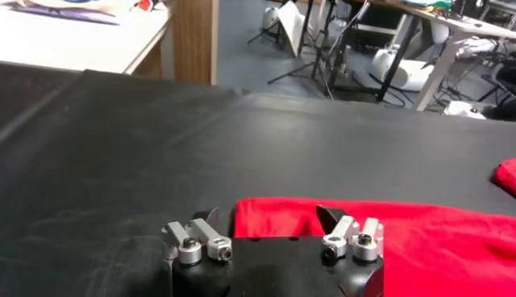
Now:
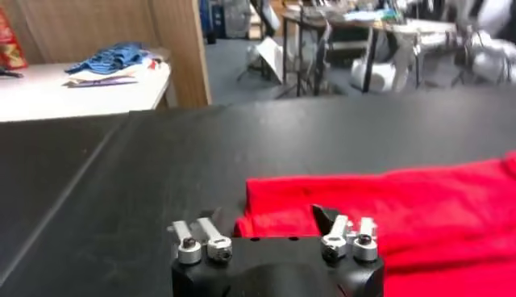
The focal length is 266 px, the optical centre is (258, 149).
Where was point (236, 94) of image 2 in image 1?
[244, 59]
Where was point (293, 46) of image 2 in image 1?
[315, 17]
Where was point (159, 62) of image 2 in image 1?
[155, 1]
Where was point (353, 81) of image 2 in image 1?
[372, 71]
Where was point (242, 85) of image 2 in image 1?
[252, 51]
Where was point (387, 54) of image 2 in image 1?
[418, 47]
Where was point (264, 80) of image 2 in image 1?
[277, 49]
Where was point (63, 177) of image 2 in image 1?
out of view
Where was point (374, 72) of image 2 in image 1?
[400, 66]
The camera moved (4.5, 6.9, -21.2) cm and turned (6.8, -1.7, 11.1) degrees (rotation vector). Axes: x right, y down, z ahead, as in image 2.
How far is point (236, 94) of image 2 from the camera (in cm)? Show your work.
Same point in image 1: (244, 59)
Lens distortion: small
Corrected for the turn = (244, 59) rotated by (-6.8, 1.7, -11.1) degrees = (239, 96)
Disparity in x = 239 - 236 = 3 px, too small to triangulate
Depth by eye ≈ 294.1 cm
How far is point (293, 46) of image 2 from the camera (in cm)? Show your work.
Same point in image 1: (315, 17)
Lens distortion: small
Corrected for the turn = (315, 17) rotated by (-6.8, 1.7, -11.1) degrees = (298, 45)
Disparity in x = 298 - 293 = 5 px, too small to triangulate
Depth by eye ≈ 342.4 cm
